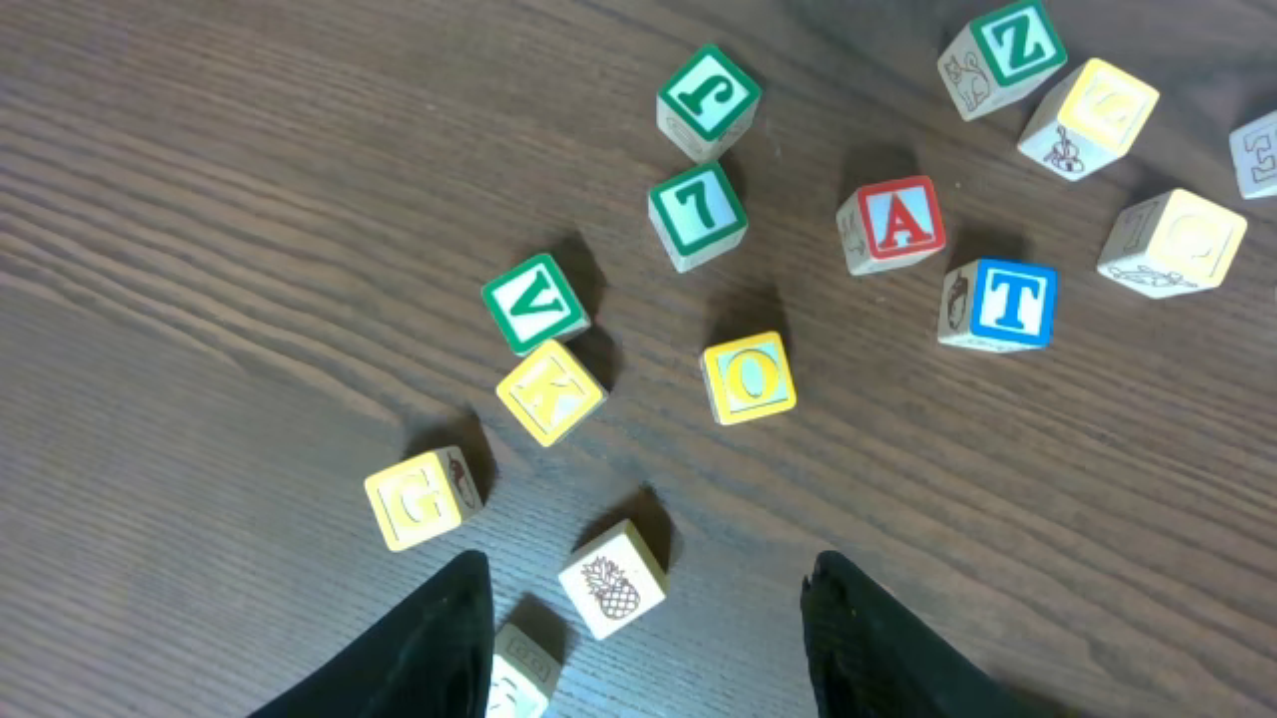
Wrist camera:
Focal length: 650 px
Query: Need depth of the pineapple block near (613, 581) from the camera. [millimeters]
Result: 239 millimeters
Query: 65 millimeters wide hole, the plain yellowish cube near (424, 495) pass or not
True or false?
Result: true
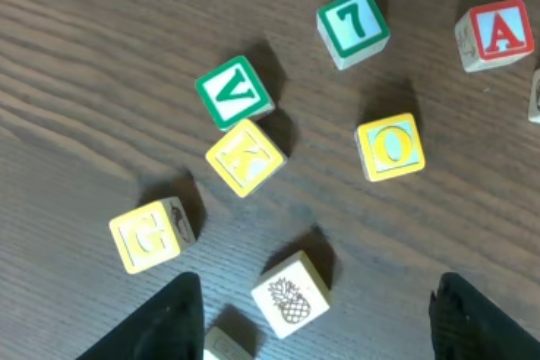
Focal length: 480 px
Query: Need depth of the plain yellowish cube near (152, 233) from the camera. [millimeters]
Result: 243 millimeters
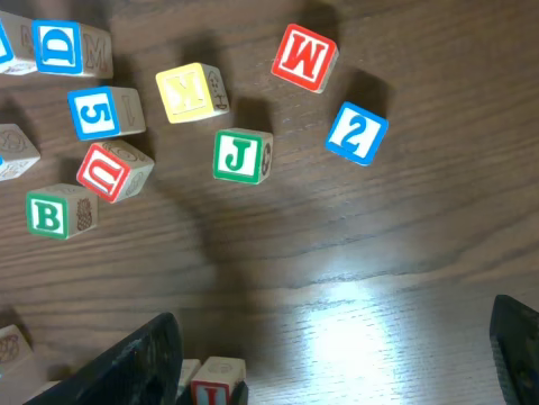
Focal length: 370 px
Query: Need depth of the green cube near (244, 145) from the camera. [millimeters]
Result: 223 millimeters
